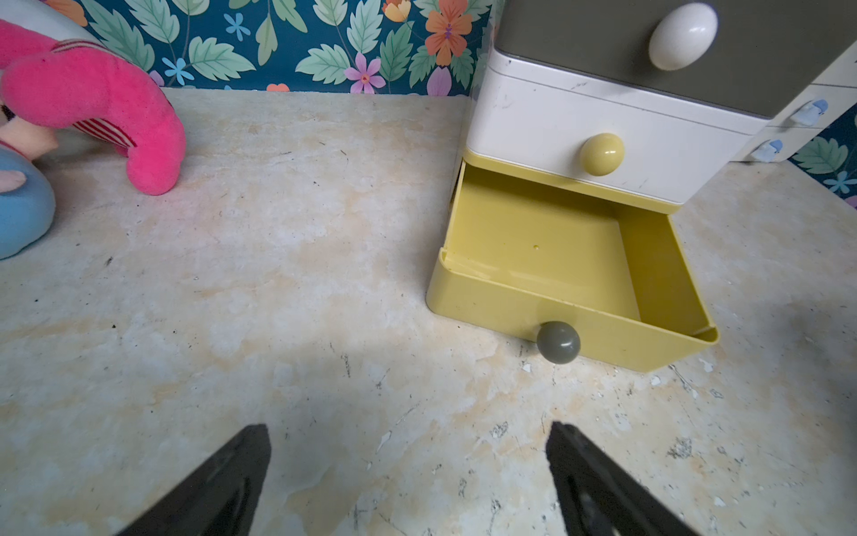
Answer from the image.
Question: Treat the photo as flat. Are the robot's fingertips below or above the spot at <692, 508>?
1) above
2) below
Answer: 1) above

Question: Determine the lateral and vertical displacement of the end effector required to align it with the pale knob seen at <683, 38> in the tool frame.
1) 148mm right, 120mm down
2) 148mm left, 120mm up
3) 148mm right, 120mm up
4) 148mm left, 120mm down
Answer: 3) 148mm right, 120mm up

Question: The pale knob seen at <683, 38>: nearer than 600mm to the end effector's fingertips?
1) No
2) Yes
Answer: 2) Yes

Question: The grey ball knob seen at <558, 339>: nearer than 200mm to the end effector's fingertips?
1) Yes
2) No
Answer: 1) Yes

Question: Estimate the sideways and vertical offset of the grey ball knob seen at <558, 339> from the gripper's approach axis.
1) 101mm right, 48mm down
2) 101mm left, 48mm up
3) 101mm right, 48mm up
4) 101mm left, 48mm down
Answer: 1) 101mm right, 48mm down

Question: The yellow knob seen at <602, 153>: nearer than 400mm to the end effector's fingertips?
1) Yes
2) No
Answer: 1) Yes

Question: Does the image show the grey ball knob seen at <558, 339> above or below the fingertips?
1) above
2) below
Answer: 1) above

